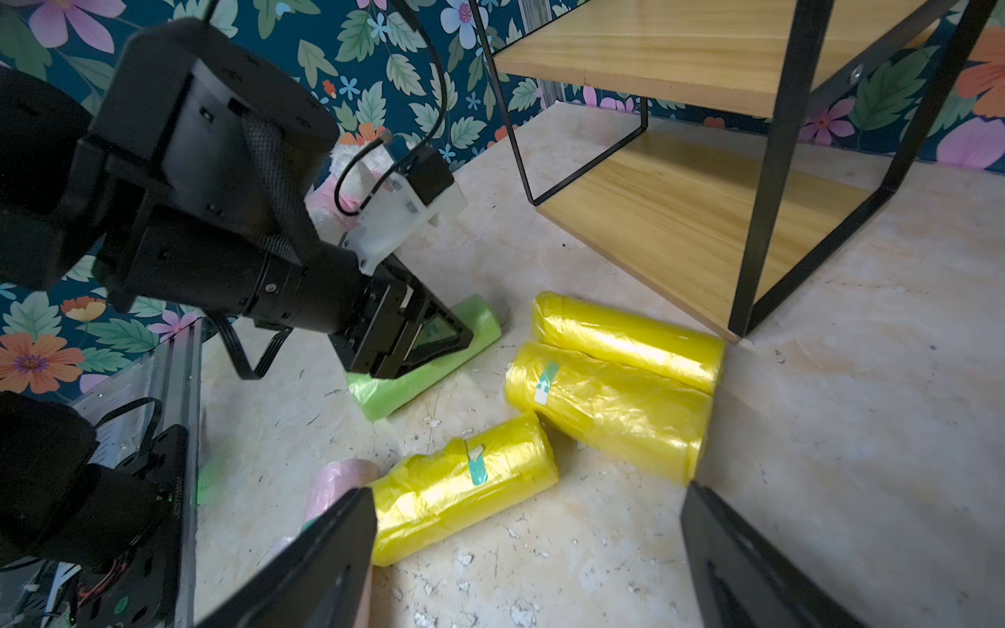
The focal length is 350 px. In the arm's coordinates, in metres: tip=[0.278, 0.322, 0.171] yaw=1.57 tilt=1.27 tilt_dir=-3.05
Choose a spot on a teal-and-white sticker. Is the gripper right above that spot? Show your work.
Teal-and-white sticker: pixel (549, 373)
Spot straight below the gripper: (597, 603)
Error right in the picture ~ -0.010 m
Error up in the picture ~ 0.113 m
Picture right, in the arm's axes = (cos(yaw), sin(yaw)) = (cos(1.57), sin(1.57)) = (0.001, 1.000)
Picture up, in the arm's axes = (-sin(yaw), cos(yaw)) = (-1.000, 0.001)
Move = error right * picture right + error up * picture up = -0.010 * (0.001, 1.000) + 0.113 * (-1.000, 0.001) = (-0.113, -0.010) m
Goal = tip + move = (0.278, 0.322) + (-0.113, -0.010) = (0.165, 0.312) m
Distance to move = sqrt((-0.113)**2 + (-0.010)**2) = 0.113 m
Lined up (within 0.02 m)? 0.113 >= 0.02, so no
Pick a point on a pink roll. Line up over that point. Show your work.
Pink roll: pixel (340, 476)
Spot straight below the gripper: (597, 603)
Error right in the picture ~ -0.168 m
Error up in the picture ~ 0.065 m
Picture right, in the arm's axes = (cos(yaw), sin(yaw)) = (cos(1.57), sin(1.57)) = (0.001, 1.000)
Picture up, in the arm's axes = (-sin(yaw), cos(yaw)) = (-1.000, 0.001)
Move = error right * picture right + error up * picture up = -0.168 * (0.001, 1.000) + 0.065 * (-1.000, 0.001) = (-0.065, -0.168) m
Goal = tip + move = (0.278, 0.322) + (-0.065, -0.168) = (0.213, 0.154) m
Distance to move = sqrt((-0.065)**2 + (-0.168)**2) = 0.180 m
Lined up before moving (within 0.02 m)? 0.180 >= 0.02, so no
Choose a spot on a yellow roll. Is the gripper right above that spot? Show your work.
Yellow roll: pixel (441, 491)
Spot straight below the gripper: (597, 603)
Error right in the picture ~ -0.084 m
Error up in the picture ~ 0.048 m
Picture right, in the arm's axes = (cos(yaw), sin(yaw)) = (cos(1.57), sin(1.57)) = (0.001, 1.000)
Picture up, in the arm's axes = (-sin(yaw), cos(yaw)) = (-1.000, 0.001)
Move = error right * picture right + error up * picture up = -0.084 * (0.001, 1.000) + 0.048 * (-1.000, 0.001) = (-0.048, -0.084) m
Goal = tip + move = (0.278, 0.322) + (-0.048, -0.084) = (0.230, 0.238) m
Distance to move = sqrt((-0.048)**2 + (-0.084)**2) = 0.097 m
Lined up (within 0.02 m)? 0.097 >= 0.02, so no
